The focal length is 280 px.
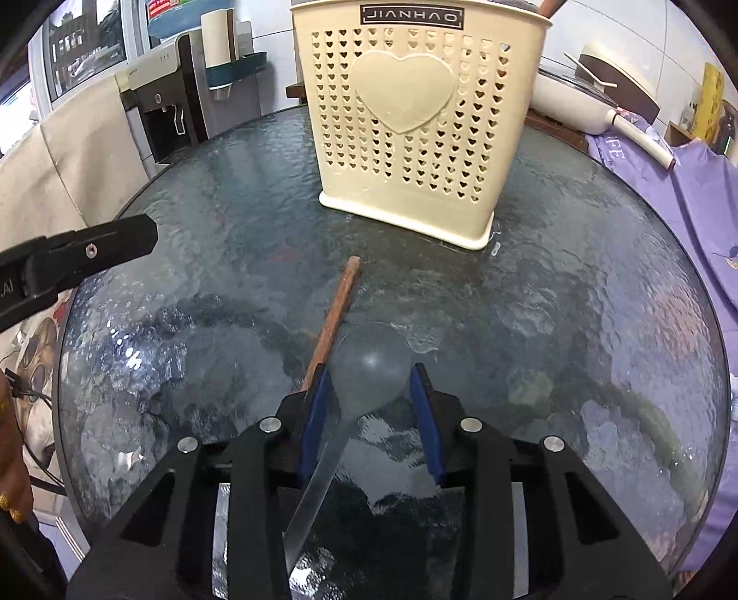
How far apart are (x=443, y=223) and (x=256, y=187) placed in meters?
0.18

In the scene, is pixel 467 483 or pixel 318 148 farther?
pixel 318 148

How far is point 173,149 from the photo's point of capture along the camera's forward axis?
0.69 metres

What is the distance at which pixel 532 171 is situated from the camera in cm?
27.6

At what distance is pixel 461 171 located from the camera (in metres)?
0.15

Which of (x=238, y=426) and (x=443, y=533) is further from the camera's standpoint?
(x=238, y=426)

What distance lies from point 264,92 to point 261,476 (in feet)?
3.31

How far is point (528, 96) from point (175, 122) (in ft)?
3.00

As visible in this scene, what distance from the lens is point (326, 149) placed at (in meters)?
0.17

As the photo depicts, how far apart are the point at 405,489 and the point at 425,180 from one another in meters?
0.17

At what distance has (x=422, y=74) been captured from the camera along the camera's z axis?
109mm

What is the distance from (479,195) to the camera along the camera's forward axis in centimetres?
15.3

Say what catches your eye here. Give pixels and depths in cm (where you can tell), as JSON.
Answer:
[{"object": "cream plastic holder", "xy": [415, 129], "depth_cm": 13.8}, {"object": "metal spoon", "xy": [369, 365], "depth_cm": 13.5}, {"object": "brown wooden chopstick", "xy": [339, 309], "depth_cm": 14.7}, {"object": "round dark glass table", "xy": [577, 323]}]

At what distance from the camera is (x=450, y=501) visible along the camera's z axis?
0.09 meters

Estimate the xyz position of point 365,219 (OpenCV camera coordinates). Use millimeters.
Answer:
(-3, -58, 204)

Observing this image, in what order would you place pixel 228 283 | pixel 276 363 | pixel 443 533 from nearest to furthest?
pixel 443 533 → pixel 276 363 → pixel 228 283

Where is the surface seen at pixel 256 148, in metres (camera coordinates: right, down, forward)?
(-0.143, -0.191, 0.306)

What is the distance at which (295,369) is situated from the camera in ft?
0.44
